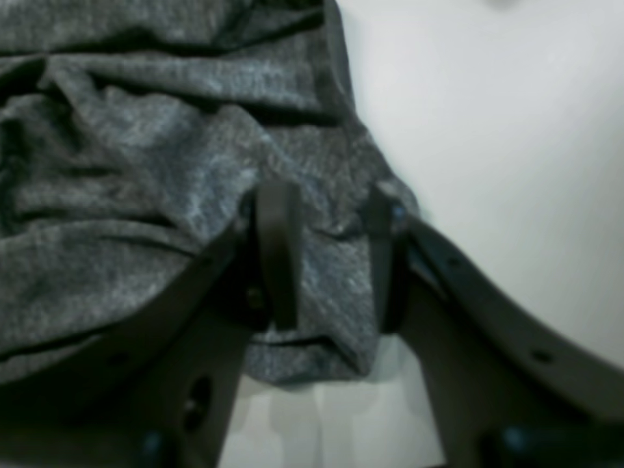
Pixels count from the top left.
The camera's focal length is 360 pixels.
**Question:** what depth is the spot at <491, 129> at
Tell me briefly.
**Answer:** Close to 18.6cm.

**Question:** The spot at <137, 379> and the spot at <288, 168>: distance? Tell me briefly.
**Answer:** That's roughly 12.9cm.

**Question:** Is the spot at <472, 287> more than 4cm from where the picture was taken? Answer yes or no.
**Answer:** yes

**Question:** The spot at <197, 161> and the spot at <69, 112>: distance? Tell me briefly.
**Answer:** About 6.2cm.

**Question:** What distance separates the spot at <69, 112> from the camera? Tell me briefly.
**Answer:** It's 16.8cm away.

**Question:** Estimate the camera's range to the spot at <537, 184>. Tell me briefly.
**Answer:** Maybe 18.5cm.

